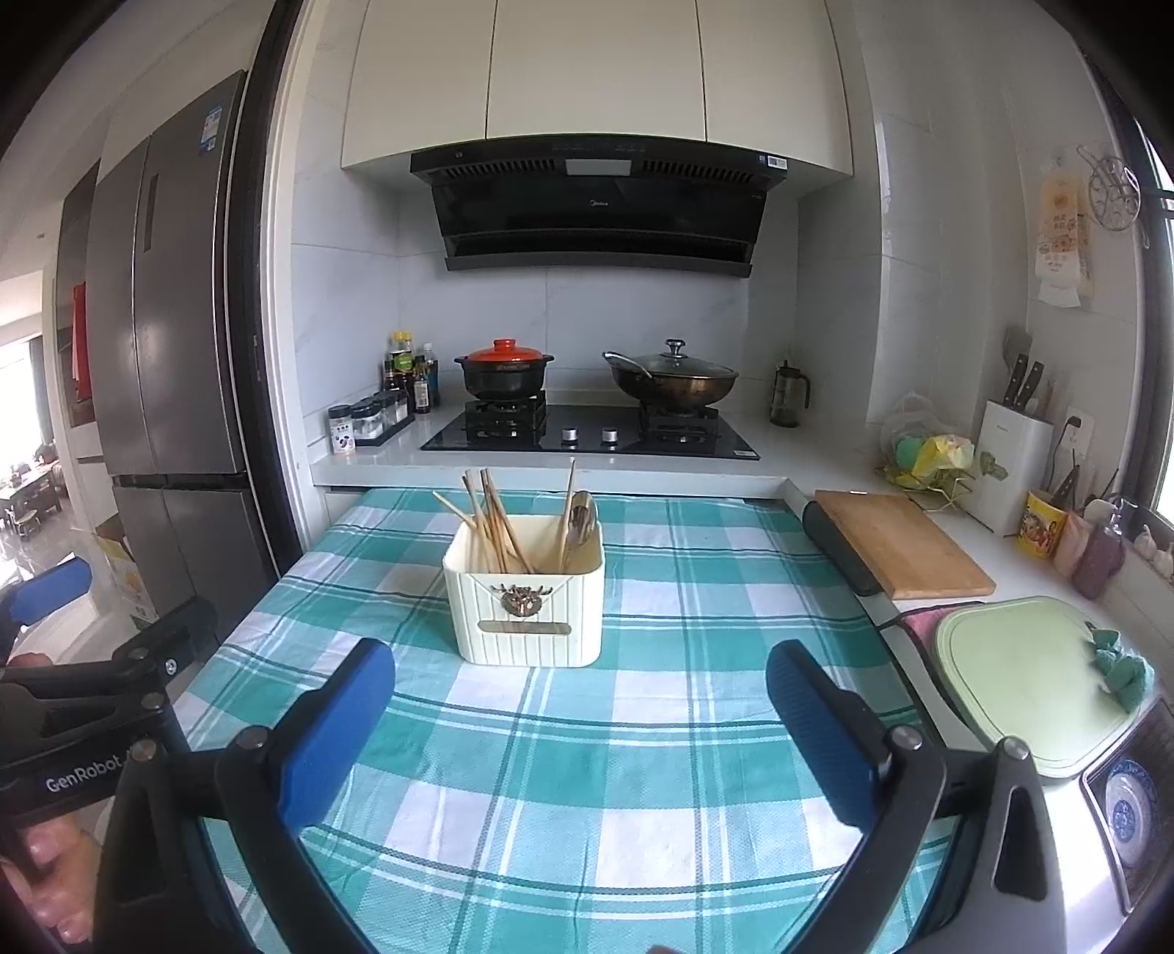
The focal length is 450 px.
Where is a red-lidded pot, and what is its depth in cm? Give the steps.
Position in the image: (503, 372)
Opposite edges: (462, 369), (544, 369)
Size in the image = 544 - 462 = 82 px
Actual size ≈ 20.4 cm
Depth = focal length · actual size / size in the image = 450 · 20.4 / 82 = 112.0 cm
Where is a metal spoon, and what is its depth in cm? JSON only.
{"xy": [580, 525], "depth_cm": 52.4}
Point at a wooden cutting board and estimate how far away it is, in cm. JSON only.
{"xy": [907, 551], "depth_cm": 53.7}
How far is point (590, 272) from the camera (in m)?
1.230
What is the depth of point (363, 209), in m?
0.931
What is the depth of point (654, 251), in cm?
111.0
